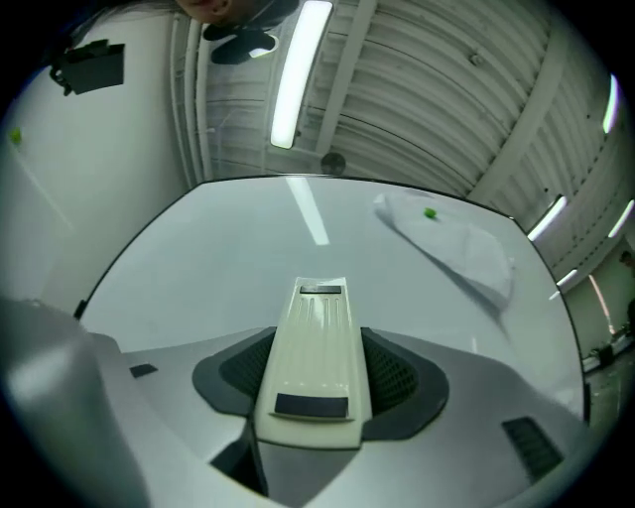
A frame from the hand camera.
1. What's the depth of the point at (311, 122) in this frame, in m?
1.146 metres
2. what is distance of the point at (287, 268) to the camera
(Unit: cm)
18.8 centimetres
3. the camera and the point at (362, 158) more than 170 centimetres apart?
no
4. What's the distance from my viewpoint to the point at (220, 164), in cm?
155.9 centimetres
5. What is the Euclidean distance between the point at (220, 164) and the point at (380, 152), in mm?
1883 millimetres
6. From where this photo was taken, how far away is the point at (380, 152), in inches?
48.7 inches
